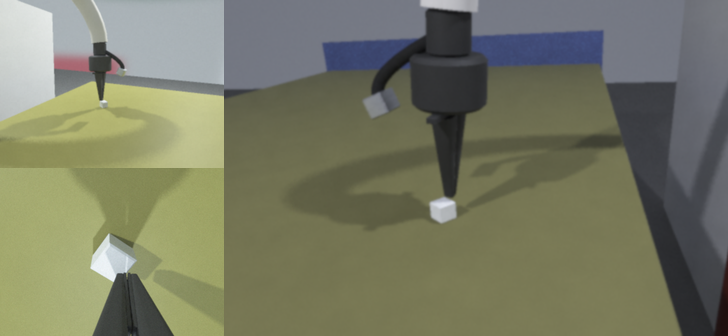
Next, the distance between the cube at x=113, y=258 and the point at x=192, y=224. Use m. 0.060 m
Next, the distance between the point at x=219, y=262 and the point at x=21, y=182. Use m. 0.148 m
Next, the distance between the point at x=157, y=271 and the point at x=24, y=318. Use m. 0.116 m
